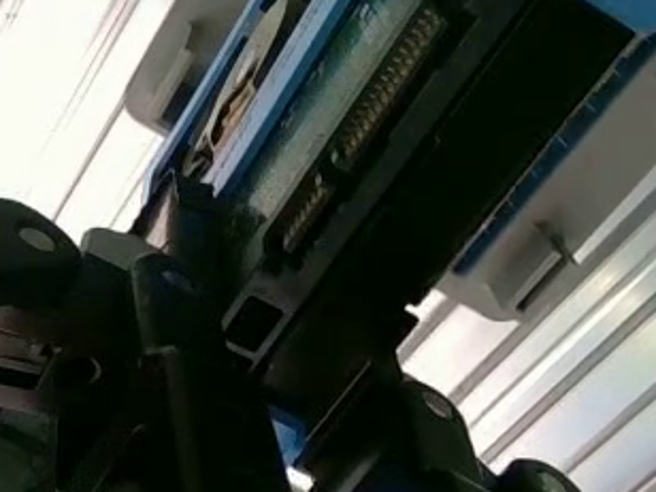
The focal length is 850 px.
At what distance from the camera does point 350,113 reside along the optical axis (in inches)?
4.76

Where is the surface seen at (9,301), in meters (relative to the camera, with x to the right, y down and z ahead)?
(-0.038, 0.007, 0.097)

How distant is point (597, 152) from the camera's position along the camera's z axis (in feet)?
1.244

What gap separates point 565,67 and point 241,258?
2.06 inches

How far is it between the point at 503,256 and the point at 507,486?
0.280 metres

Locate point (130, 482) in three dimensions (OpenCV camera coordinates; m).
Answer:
(-0.020, 0.024, 0.084)

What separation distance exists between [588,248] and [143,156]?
208 mm

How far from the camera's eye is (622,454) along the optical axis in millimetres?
469

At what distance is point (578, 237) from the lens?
1.307ft

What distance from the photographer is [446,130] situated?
0.116 metres

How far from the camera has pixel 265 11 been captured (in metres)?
0.213

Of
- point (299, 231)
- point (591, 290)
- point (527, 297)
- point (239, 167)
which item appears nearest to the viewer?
point (299, 231)

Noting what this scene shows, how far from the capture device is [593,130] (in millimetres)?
375

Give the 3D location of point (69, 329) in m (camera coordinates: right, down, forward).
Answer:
(-0.033, 0.011, 0.106)

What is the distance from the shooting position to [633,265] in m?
0.416

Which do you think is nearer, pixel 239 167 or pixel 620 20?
pixel 620 20

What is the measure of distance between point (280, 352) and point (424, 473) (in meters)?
0.030

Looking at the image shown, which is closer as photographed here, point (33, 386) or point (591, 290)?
point (33, 386)

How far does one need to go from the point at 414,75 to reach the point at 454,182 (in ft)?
0.050

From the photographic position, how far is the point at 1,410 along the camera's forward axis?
10.1 centimetres

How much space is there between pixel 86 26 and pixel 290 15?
0.184 meters

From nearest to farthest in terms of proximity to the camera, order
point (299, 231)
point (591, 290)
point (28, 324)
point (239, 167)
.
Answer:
point (28, 324), point (299, 231), point (239, 167), point (591, 290)

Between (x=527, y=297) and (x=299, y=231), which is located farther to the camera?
(x=527, y=297)
